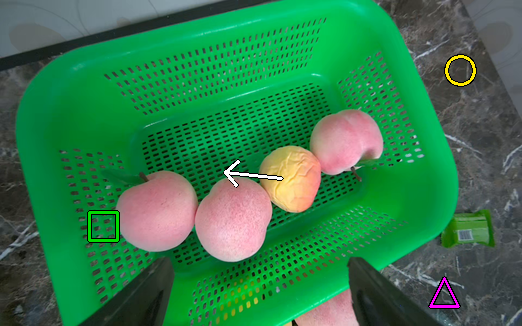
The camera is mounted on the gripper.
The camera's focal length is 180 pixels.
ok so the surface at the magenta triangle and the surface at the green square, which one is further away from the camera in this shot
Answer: the surface at the magenta triangle
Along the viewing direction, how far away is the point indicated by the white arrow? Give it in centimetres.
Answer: 25.1 cm
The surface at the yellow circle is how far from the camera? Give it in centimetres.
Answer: 33.9 cm
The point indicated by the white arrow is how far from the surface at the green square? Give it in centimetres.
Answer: 13.5 cm
